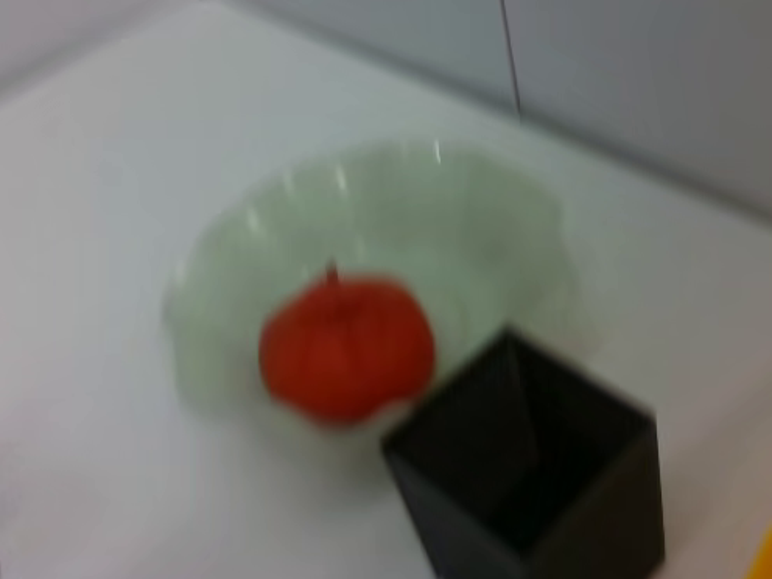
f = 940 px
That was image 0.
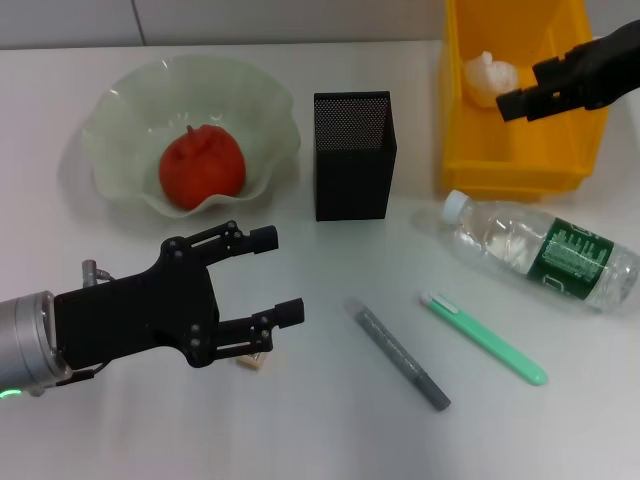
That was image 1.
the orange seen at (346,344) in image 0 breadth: 8 cm.
